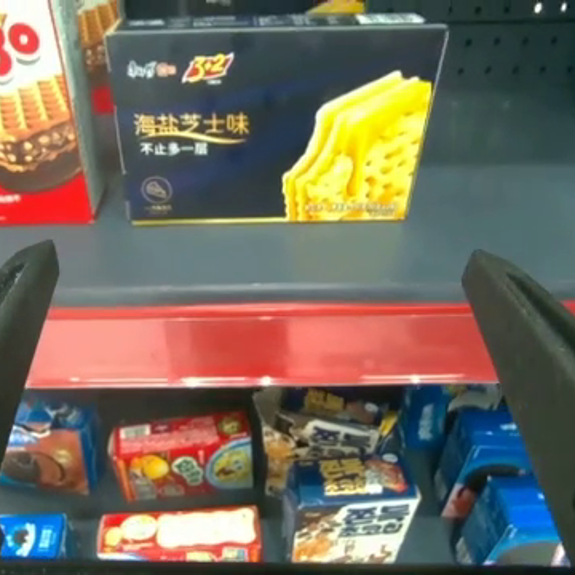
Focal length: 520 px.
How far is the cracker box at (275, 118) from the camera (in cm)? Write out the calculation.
Real size ≈ 16.0 cm
Endpoints: (115, 122), (429, 116)
Apparent size = √((429 − 115)² + (122 − 116)²) = 314 px
Depth = focal length × real size / apparent size = 520 × 16.0 / 314 = 26.5 cm
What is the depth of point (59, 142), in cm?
25.1
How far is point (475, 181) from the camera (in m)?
0.330
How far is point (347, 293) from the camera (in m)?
0.251
